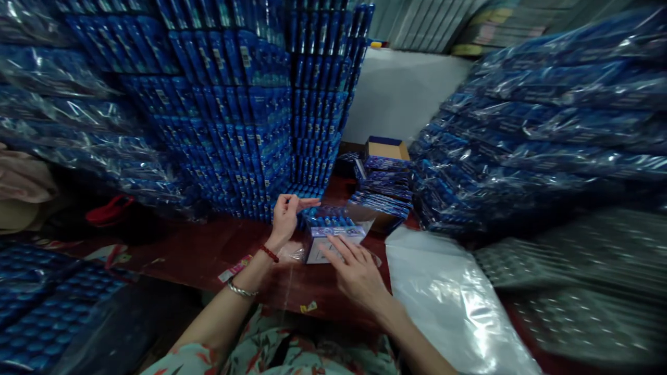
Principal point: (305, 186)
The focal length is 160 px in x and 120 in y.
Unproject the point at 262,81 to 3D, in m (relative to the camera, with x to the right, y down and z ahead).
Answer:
(-0.067, -0.218, 0.257)

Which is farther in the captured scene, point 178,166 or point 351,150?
point 351,150

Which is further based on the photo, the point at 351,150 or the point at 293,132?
the point at 351,150

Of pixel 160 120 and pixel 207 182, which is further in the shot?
pixel 207 182

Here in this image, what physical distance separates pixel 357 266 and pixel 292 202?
0.597ft

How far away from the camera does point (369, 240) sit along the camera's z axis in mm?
560

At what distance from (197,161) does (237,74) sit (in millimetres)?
250

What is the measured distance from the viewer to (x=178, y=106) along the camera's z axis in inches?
10.79

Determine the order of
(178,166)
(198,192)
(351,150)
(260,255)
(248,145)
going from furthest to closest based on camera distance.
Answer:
(351,150), (198,192), (178,166), (248,145), (260,255)

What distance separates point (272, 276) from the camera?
43.1 cm

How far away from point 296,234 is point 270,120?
1.447ft

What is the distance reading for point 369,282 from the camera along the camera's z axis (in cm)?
25.9

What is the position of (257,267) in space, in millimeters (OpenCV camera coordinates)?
(-84, 188, 286)

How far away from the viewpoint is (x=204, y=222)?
1.759ft

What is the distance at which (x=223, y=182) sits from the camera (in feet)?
1.409

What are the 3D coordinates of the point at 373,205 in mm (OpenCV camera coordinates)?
(218, 80, 526)

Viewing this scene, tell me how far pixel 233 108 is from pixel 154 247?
55.0 cm

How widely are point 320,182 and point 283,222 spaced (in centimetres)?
30.7

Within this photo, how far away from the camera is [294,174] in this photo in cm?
58.5

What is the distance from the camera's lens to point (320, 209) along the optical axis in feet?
1.537

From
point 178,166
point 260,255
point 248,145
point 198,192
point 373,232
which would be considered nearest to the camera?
point 260,255

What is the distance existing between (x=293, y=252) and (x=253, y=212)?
0.204 m

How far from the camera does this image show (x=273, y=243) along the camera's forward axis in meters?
0.303
